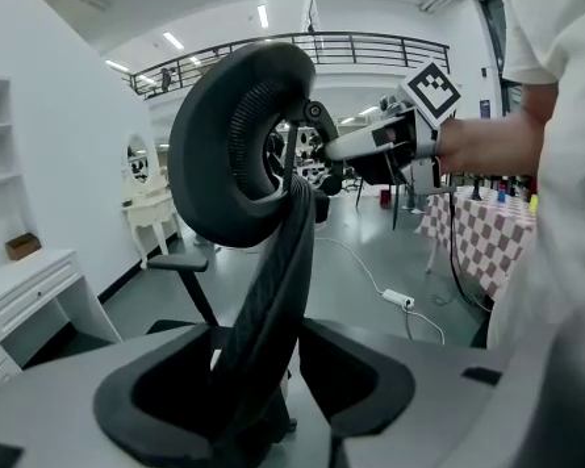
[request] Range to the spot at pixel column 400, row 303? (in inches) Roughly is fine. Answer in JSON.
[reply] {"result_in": 55}
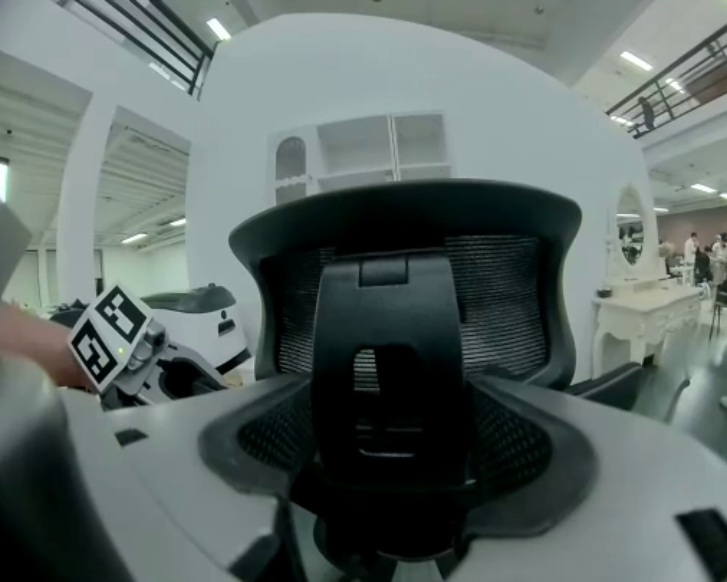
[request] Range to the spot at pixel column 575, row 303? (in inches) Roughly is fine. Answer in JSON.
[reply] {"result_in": 42}
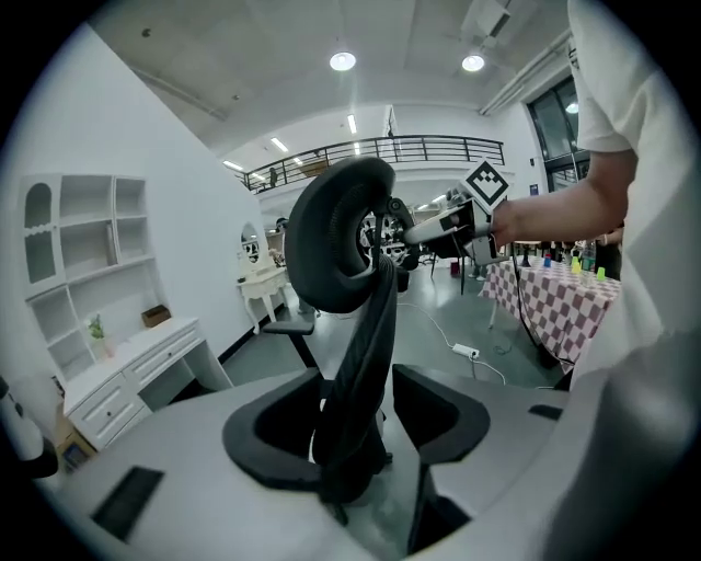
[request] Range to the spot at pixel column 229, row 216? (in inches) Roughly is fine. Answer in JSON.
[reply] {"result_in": 73}
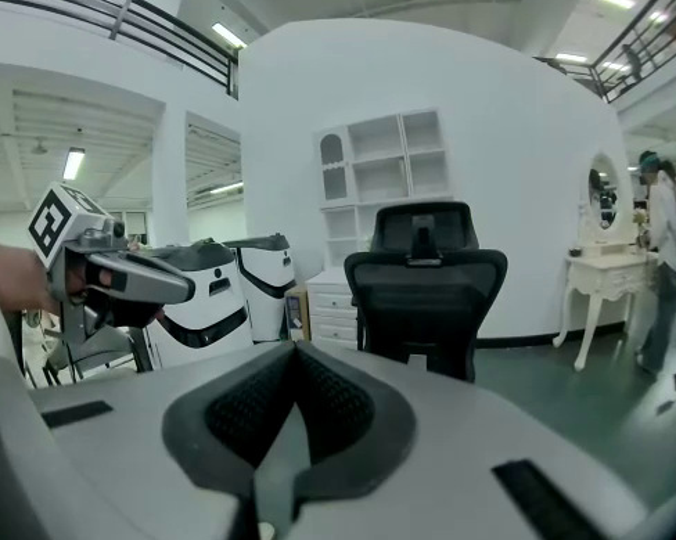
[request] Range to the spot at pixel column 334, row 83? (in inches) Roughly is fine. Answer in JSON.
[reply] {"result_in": 58}
